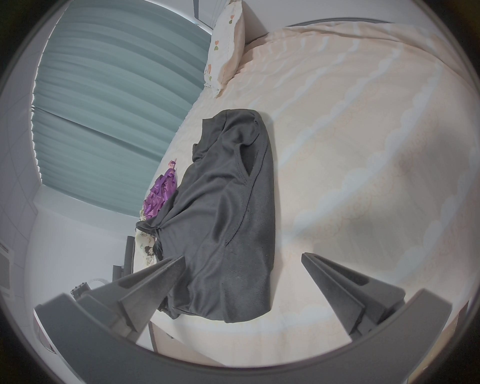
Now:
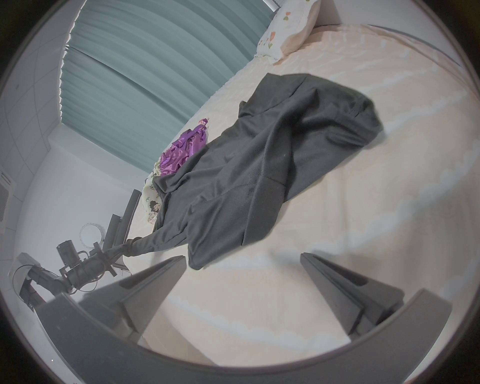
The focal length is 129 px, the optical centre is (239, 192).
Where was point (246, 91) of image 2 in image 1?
[199, 130]
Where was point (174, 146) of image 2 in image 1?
[152, 193]
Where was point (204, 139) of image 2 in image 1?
[175, 181]
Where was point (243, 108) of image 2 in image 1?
[194, 151]
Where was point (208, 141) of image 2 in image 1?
[177, 184]
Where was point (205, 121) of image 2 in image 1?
[173, 163]
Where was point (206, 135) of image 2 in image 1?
[176, 178]
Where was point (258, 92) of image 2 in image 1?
[204, 134]
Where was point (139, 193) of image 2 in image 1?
[133, 239]
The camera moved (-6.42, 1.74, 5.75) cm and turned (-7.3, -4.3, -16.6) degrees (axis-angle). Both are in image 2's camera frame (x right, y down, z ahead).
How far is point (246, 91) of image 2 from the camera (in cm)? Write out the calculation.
In image 1: (199, 130)
Lens distortion: too large to triangulate
Estimated depth ≈ 38.0 cm
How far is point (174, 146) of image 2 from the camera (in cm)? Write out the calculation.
In image 1: (152, 193)
Lens distortion: too large to triangulate
Estimated depth ≈ 51.2 cm
